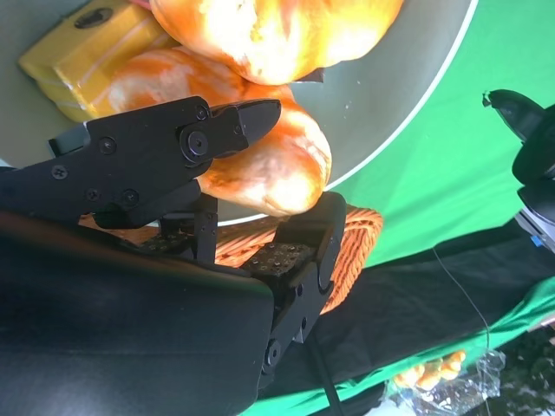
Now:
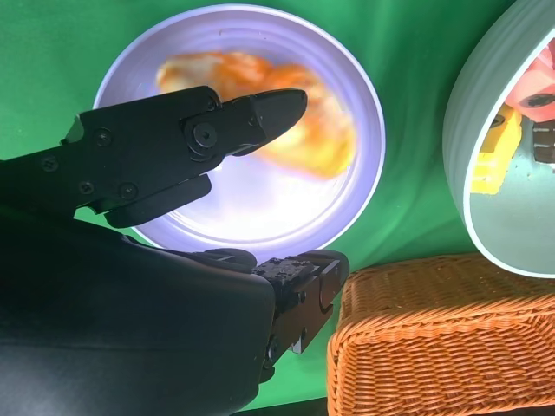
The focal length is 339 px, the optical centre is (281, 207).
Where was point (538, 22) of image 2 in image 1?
out of view
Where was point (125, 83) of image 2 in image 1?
out of view
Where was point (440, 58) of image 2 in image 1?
out of view
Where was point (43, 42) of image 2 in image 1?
out of view
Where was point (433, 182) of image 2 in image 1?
hidden
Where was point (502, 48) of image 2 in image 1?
out of view
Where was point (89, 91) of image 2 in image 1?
out of view
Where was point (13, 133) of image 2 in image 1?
out of view
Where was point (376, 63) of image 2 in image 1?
out of view
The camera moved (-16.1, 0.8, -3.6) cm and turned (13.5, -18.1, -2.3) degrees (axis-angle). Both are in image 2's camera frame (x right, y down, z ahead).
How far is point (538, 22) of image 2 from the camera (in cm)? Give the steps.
Same point in image 1: out of view, so can't triangulate
Depth by eye ≈ 14.2 cm
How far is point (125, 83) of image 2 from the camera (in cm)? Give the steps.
Same point in image 1: out of view, so can't triangulate
Depth by eye ≈ 20.8 cm
